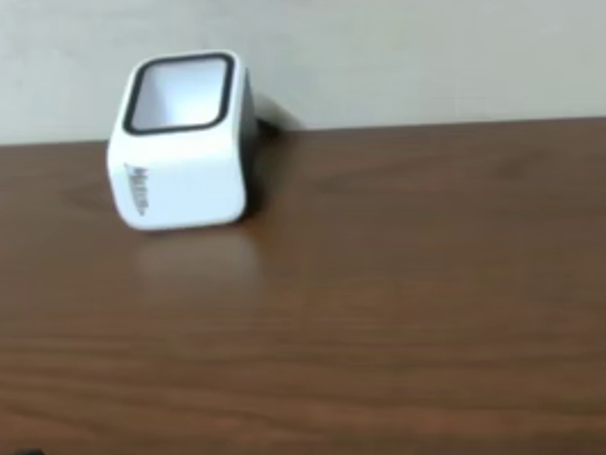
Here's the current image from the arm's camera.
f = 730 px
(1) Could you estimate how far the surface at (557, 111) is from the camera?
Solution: I'd estimate 57.9 cm.
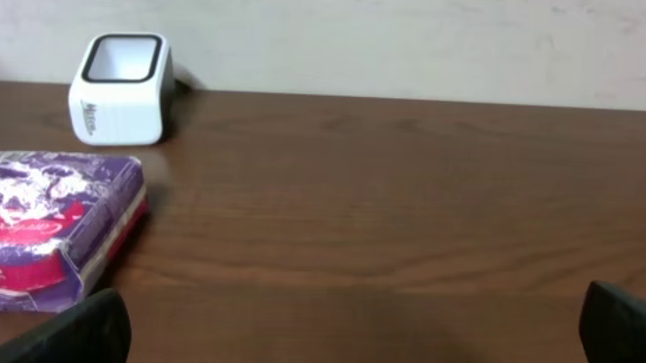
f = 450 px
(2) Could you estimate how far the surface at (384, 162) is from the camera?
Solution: I'd estimate 47.5 cm.
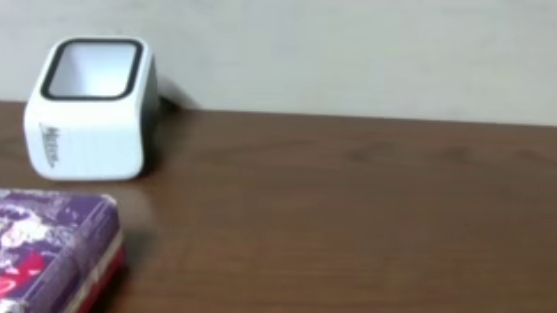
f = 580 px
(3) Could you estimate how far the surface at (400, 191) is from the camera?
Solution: I'd estimate 47.8 cm.
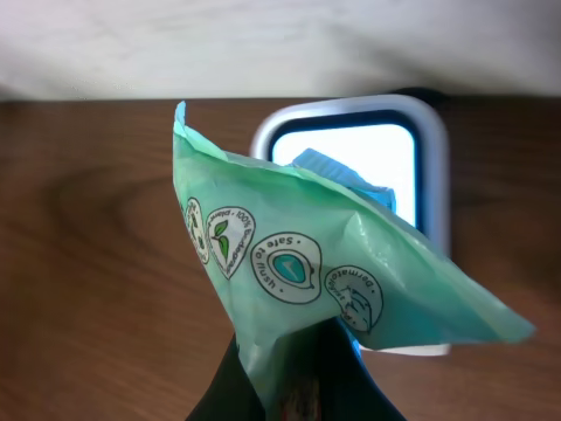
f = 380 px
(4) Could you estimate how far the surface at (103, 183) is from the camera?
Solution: I'd estimate 33.6 cm.
